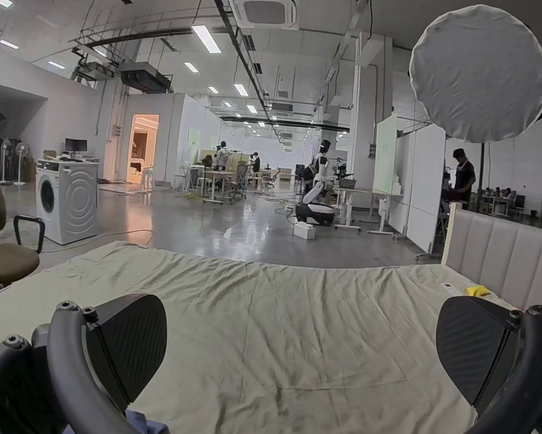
**Where along the depth axis is the spot at pixel [135, 165], counting from the camera?**
about 6.82 m

**The spot at pixel [257, 275] vs the spot at pixel [338, 11]: is the first one nearer the camera?**
yes

**Say the depth of the spot at pixel [164, 67].**
about 6.29 m

**For this image, is the spot at pixel [441, 143] less than 4 m away from the camera?**
yes

**Report the depth value at the spot at pixel [369, 221].**
about 4.73 m

**Quick one: depth of the spot at pixel [264, 261]?**
about 2.54 m

